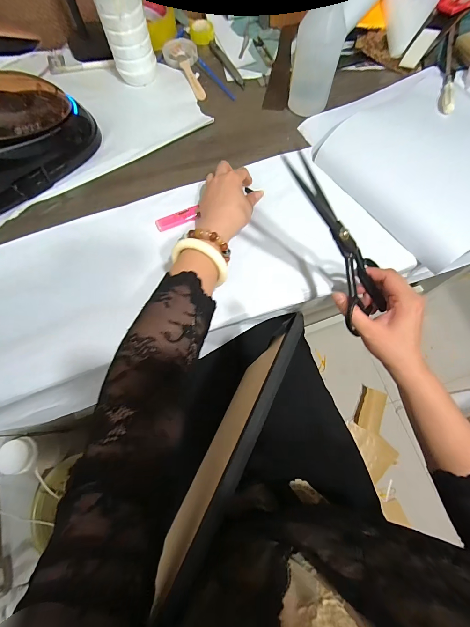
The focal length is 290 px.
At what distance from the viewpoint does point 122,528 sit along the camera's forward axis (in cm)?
20.2

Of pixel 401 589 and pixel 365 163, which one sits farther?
pixel 365 163

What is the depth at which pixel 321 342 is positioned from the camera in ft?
3.653

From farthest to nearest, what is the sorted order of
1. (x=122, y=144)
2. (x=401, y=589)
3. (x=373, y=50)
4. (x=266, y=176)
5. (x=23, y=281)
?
(x=373, y=50) > (x=122, y=144) > (x=266, y=176) > (x=23, y=281) > (x=401, y=589)

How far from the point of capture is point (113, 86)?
0.584 m

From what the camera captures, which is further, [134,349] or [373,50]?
[373,50]

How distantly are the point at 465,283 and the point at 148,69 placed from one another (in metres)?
1.395

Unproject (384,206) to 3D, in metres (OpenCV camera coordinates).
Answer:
(0.269, -0.192, 0.515)

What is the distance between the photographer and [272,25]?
24.90 inches

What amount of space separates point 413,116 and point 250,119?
299 mm

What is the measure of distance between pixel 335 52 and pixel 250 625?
2.348ft

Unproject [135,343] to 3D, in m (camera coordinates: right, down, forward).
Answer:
(-0.095, 0.029, 0.279)

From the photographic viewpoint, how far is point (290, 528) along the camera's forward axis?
11.61 inches

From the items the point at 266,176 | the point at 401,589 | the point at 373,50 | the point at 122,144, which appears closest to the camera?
the point at 401,589

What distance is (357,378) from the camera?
1066 millimetres

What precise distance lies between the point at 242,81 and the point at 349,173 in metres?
0.298

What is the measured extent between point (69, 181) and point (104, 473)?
0.487m

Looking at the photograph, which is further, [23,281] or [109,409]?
[23,281]

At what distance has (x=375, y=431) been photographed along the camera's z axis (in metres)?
1.020

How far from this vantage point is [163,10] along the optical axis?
613 millimetres

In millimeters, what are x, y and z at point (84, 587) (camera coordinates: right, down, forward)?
(-91, 167, 175)

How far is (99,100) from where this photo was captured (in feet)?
1.853

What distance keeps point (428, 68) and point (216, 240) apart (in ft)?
2.037
